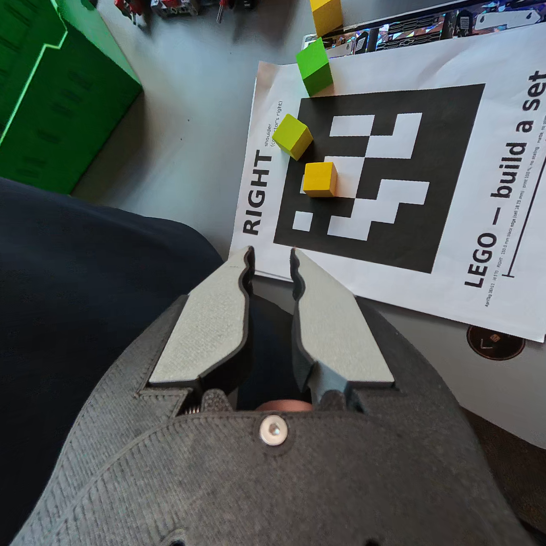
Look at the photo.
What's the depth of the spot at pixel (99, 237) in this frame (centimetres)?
roughly 16.7 centimeters
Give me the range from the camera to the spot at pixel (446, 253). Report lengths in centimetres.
roughly 19.1 centimeters
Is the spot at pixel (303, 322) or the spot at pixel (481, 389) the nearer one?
the spot at pixel (303, 322)
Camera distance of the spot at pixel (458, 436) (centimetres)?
roughly 5.3 centimeters
